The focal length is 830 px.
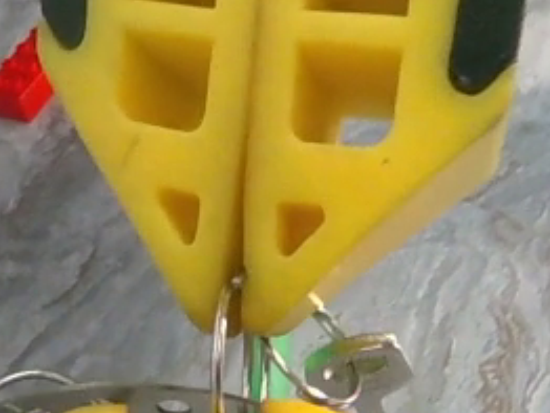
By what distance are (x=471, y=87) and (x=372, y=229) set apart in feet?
0.06

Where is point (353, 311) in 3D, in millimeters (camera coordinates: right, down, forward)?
(32, 44, 358)

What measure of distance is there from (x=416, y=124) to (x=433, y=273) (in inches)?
11.49

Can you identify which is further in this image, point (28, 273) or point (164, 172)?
point (28, 273)

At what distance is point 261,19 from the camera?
0.272ft

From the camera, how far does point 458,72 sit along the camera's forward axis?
0.259 feet

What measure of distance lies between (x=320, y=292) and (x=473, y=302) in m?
0.28

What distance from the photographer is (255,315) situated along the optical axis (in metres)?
0.09

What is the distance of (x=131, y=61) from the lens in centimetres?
8.9

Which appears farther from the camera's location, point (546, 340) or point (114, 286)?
point (114, 286)

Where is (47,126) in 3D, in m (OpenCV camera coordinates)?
(-0.134, -0.047, 0.471)

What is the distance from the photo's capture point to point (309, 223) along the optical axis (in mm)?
88

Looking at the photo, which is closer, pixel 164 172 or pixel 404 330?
pixel 164 172

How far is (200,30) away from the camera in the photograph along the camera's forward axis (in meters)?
0.08

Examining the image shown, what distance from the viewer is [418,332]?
34.8 cm

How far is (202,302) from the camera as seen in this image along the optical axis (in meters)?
0.09

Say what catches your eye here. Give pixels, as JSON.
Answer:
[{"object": "small silvery key", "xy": [353, 363]}]

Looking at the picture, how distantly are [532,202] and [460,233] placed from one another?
0.119 feet
